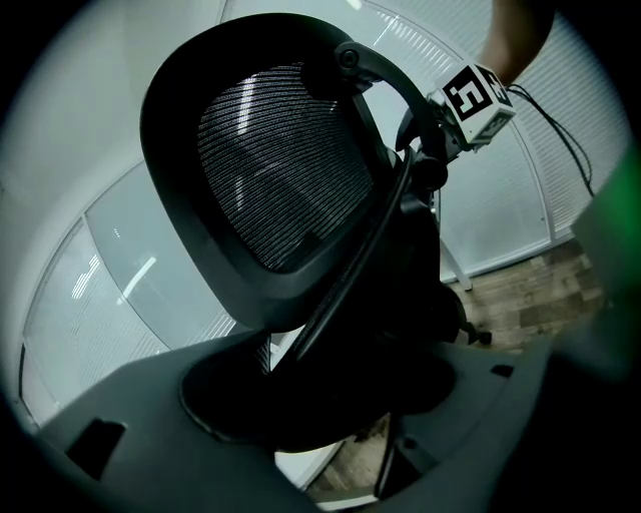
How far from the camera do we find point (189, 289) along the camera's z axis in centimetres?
62.3

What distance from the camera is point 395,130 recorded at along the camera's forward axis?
0.528 meters

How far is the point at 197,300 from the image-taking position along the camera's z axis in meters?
0.626
